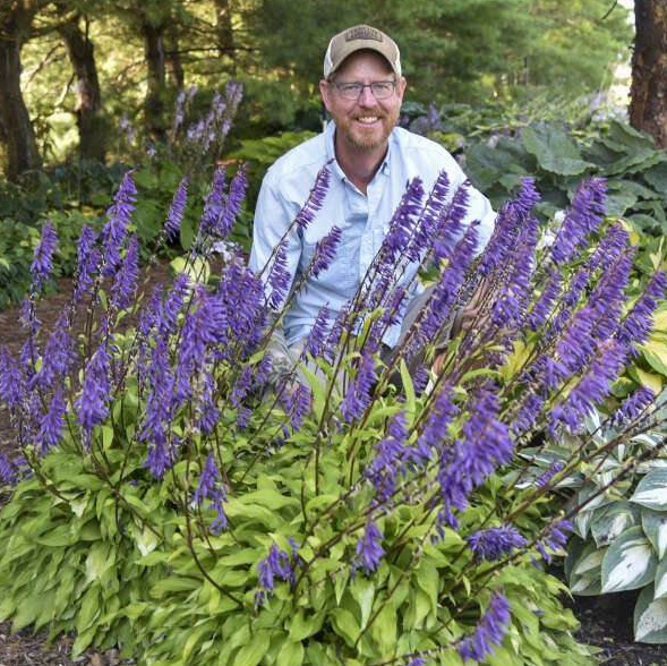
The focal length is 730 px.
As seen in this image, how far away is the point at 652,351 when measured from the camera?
3.45 m

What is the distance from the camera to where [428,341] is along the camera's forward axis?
2499 millimetres

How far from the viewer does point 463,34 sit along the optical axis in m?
11.6

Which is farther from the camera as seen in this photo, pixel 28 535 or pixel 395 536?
pixel 28 535

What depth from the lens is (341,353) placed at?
243cm

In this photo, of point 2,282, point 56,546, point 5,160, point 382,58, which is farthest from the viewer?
point 5,160

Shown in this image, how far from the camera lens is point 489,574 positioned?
2.19 m

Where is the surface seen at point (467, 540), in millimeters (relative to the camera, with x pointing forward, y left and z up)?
(2161, -392, -610)

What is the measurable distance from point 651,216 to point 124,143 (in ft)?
29.9

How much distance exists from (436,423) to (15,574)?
2.04 metres

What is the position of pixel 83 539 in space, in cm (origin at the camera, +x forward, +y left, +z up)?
(266, 90, -75)

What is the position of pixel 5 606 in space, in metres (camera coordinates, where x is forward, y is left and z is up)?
(2.74, 1.22, -1.02)

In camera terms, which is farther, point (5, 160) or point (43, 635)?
point (5, 160)

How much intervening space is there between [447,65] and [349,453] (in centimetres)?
1044

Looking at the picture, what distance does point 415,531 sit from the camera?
207 centimetres

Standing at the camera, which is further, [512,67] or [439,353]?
[512,67]

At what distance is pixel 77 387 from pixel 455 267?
2240 mm

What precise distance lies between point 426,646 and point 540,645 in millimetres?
490

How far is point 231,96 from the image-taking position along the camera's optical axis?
822 centimetres

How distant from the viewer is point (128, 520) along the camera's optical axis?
2.58 meters

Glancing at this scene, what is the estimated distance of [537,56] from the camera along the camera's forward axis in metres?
19.9

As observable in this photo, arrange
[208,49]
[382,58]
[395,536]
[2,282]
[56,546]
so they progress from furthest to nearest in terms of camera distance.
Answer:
[208,49] > [2,282] > [382,58] > [56,546] > [395,536]

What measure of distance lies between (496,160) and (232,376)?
432cm
